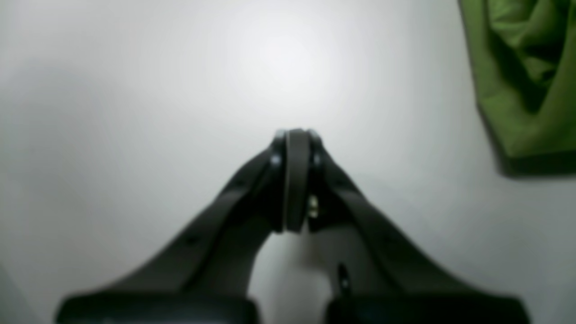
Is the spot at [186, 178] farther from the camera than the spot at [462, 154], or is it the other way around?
That's the spot at [186, 178].
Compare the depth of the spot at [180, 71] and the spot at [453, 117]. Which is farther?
The spot at [180, 71], I'd say.
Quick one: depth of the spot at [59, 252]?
Looks like 18.7 centimetres.
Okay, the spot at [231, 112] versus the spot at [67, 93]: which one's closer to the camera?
It looks like the spot at [231, 112] is nearer.
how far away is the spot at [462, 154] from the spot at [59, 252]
approx 29.2 centimetres
